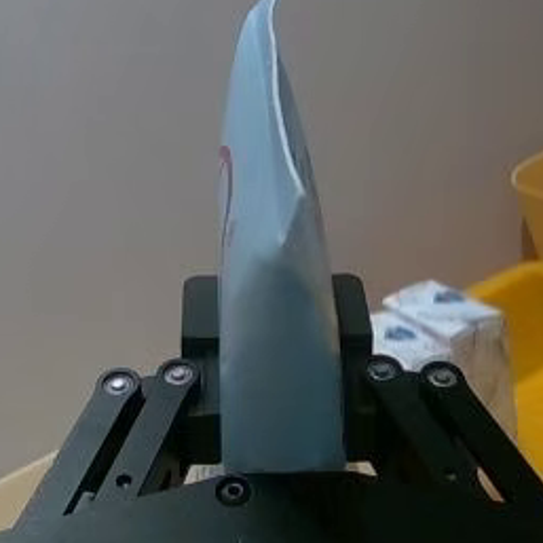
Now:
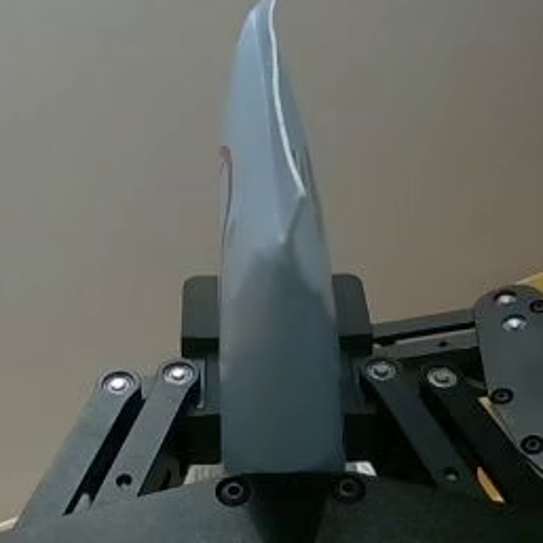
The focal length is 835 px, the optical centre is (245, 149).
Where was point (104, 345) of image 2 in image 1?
[128, 271]
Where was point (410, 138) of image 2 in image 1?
[413, 18]
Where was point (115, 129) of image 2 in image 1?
[101, 56]
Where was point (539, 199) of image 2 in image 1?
out of view
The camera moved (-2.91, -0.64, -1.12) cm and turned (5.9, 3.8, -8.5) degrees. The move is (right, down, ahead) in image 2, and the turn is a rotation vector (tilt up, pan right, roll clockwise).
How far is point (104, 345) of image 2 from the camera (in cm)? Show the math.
Match in image 1: (128, 271)
Lens distortion: small
Corrected for the turn = (128, 271) rotated by (-5.9, -3.8, 8.5) degrees = (44, 339)
Disparity in x = 44 - 104 = -60 px
Pixels from centre = 44 - 245 = -201 px
Depth = (focal length · move right - pixels from centre · move ahead) / disparity = (835 · (-2.91) - (-201) · (-1.12)) / (-60) = (-2429.85 - 225.12) / (-60) = -2654.97 / (-60) = 44.2 cm
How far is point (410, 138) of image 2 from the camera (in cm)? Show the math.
Match in image 1: (413, 18)
Lens distortion: small
Corrected for the turn = (413, 18) rotated by (-5.9, -3.8, 8.5) degrees = (366, 127)
Disparity in x = 366 - 410 = -44 px
Pixels from centre = 366 - 245 = 121 px
Depth = (focal length · move right - pixels from centre · move ahead) / disparity = (835 · (-2.91) - 121 · (-1.12)) / (-44) = (-2429.85 - (-135.52)) / (-44) = -2294.33 / (-44) = 52.1 cm
